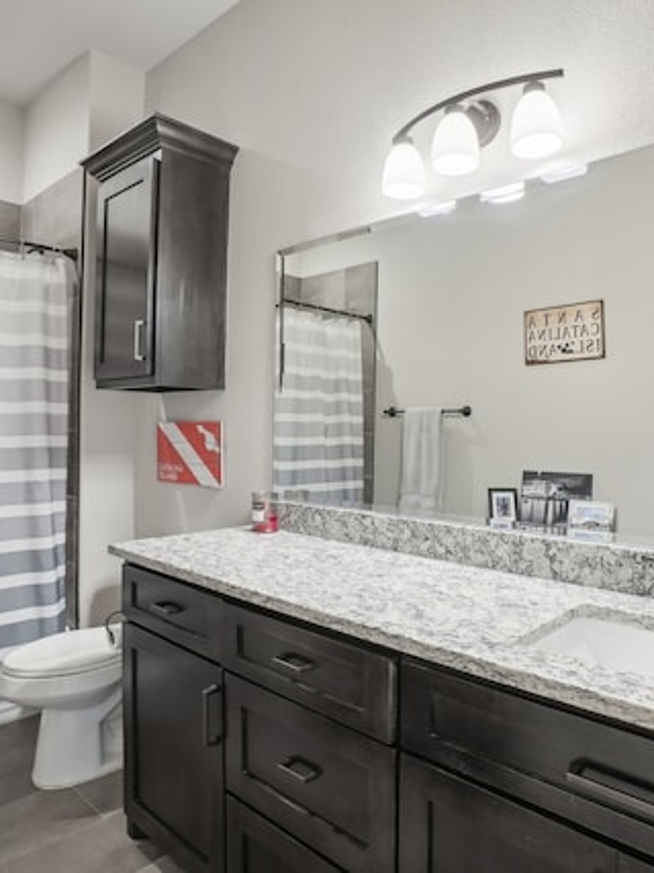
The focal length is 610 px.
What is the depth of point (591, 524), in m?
1.45
